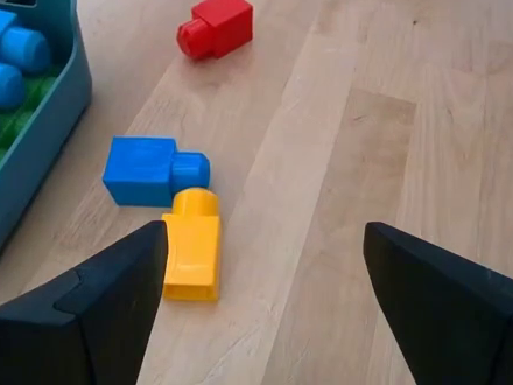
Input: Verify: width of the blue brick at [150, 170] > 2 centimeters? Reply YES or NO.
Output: YES
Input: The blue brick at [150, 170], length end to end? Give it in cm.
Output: 6 centimeters
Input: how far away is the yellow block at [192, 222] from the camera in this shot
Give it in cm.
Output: 20 centimeters
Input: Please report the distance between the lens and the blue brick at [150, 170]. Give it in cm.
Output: 22 centimeters
